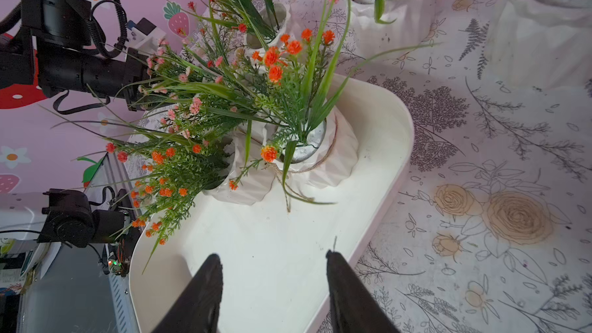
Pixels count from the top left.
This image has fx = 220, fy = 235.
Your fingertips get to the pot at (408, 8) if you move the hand 0.138 m to the right, 0.101 m up and 0.198 m forward.
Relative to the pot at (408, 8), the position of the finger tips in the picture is lower.
